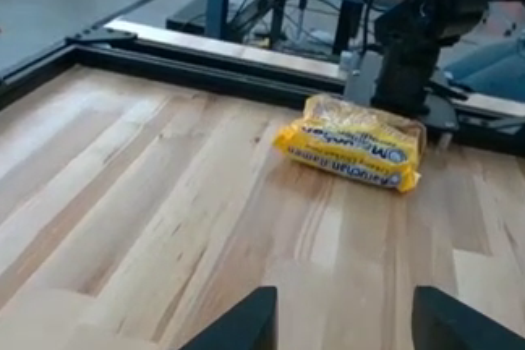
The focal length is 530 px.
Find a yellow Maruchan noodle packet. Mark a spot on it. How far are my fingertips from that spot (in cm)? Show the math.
Where the fingertips would meet: at (353, 313), depth ≈ 11.0 cm
Yellow Maruchan noodle packet: at (360, 143), depth ≈ 45.8 cm
Forward = object depth - fingertip depth = 45.8 - 11.0 = 34.8 cm
Right of the fingertips ≈ 3.8 cm
Down from the fingertips ≈ -8.7 cm
Total distance = √(forward² + right² + down²) = √(34.8² + 3.8² + (-8.7)²) = 36.1 cm
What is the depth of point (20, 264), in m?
0.319
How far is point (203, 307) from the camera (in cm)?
31.5
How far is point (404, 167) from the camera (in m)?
0.449
